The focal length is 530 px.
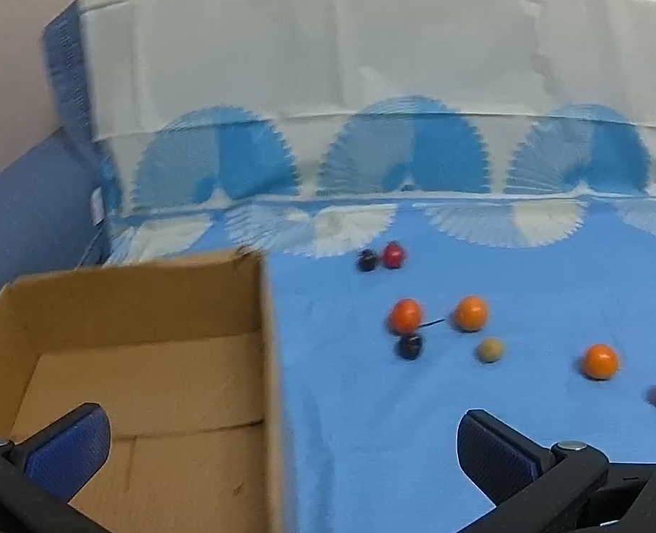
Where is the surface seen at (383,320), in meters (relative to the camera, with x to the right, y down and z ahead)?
(0.064, 0.062, 0.614)

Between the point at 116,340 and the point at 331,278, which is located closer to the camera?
the point at 116,340

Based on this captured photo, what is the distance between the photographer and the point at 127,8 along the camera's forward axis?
74.0 centimetres

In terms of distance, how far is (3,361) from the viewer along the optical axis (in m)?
0.466

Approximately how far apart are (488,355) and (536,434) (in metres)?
0.109

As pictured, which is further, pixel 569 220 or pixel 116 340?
pixel 569 220

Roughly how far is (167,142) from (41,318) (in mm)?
378

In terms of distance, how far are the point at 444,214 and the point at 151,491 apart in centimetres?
57.3

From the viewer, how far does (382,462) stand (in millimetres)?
446

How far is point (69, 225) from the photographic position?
0.708 m

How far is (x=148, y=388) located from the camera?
503mm

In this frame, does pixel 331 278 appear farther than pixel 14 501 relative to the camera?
Yes

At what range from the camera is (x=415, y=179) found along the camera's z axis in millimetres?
826

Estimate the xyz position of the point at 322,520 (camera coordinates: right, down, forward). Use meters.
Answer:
(-0.002, 0.205, 0.400)

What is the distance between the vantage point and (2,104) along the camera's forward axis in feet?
3.199

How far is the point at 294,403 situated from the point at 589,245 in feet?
1.560

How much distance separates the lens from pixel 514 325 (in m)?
0.582
